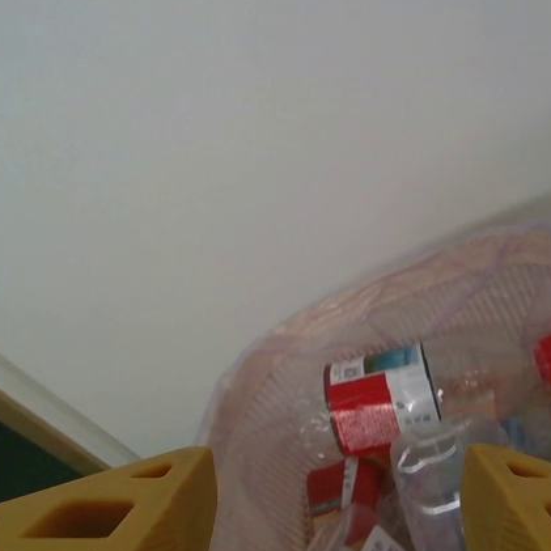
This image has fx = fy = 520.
Question: Would the part of the bin at <491, 280> survive a crop that discards the left half of the image?
[A] yes
[B] no
Answer: [A]

Question: If the hand sits mid-frame, which side of it, right or left, has more room to spare because of the bin at <491, 280>?
[A] left
[B] right
Answer: [A]

